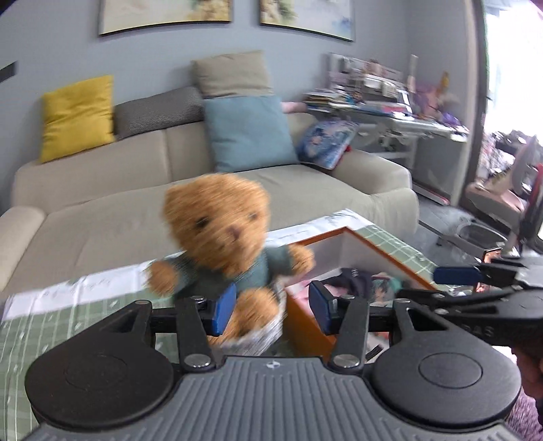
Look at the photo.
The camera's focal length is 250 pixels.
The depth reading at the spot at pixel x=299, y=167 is 124.5 centimetres.
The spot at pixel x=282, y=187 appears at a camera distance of 98.7 centimetres.
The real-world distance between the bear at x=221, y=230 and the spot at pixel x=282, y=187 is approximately 77.8 centimetres.
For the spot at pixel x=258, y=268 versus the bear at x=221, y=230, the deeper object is the spot at pixel x=258, y=268.
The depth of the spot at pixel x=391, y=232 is 102.6 centimetres.
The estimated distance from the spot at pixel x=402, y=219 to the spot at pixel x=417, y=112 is 128.9 centimetres.
